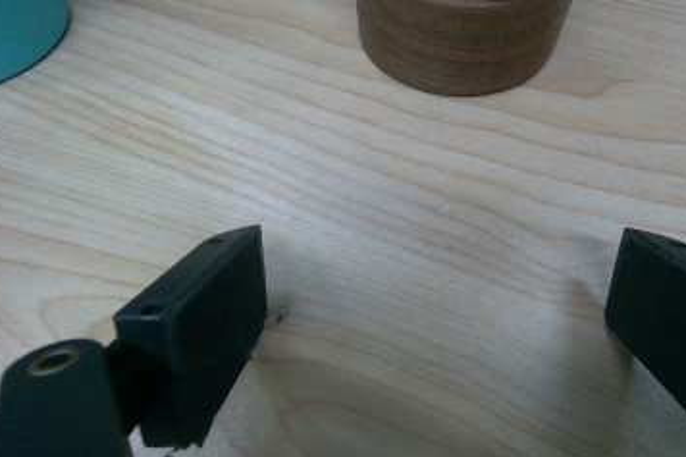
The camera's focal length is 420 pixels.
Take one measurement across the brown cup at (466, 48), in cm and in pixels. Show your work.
Physical size ≈ 6.0 cm
Edge pixels: (365, 48), (554, 48)
Size in the image = 554 - 365 = 189 px
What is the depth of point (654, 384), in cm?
9.3
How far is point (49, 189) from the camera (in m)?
0.119
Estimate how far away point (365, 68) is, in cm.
14.0
